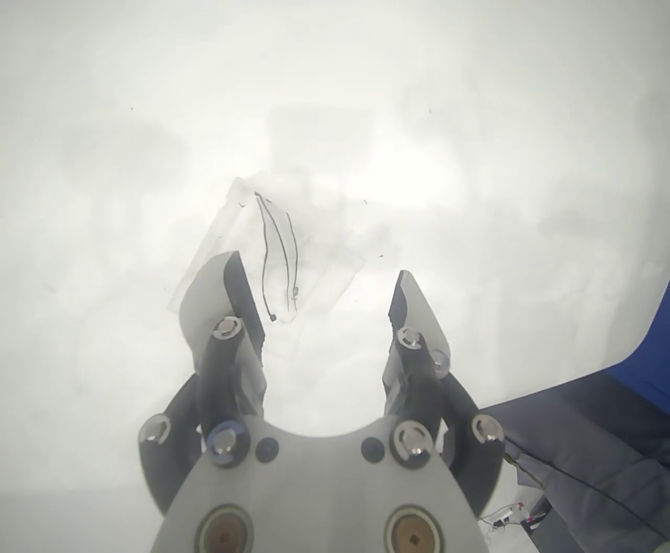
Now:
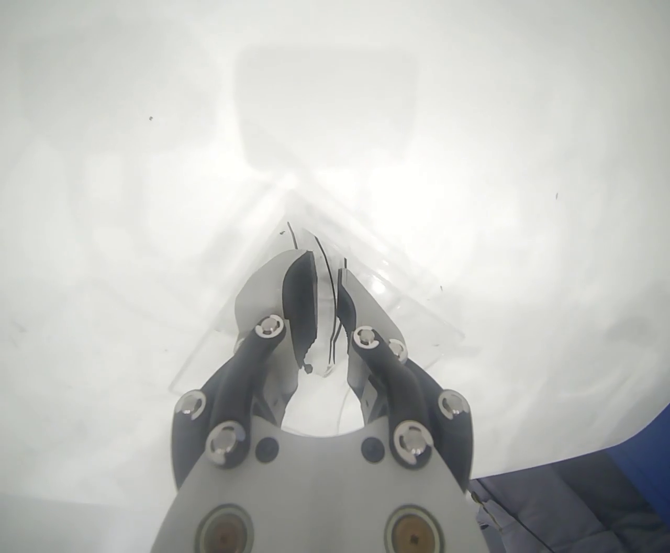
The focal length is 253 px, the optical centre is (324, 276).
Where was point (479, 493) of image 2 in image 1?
[511, 452]
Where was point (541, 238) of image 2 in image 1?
[428, 149]
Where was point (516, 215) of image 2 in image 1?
[399, 135]
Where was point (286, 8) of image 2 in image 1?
[199, 36]
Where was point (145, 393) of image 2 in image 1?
[155, 344]
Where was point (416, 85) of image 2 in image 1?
[292, 61]
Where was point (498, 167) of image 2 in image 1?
[369, 103]
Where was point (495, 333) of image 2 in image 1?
[426, 240]
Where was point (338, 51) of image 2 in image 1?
[236, 53]
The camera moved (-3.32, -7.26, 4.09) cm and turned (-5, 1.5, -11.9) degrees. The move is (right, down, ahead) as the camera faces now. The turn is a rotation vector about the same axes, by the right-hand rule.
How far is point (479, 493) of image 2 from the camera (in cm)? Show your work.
Match in image 1: (511, 452)
Lens distortion: too large to triangulate
Depth ≈ 52.6 cm
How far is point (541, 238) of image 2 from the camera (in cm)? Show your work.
Match in image 1: (428, 149)
Lens distortion: too large to triangulate
Depth ≈ 14.2 cm
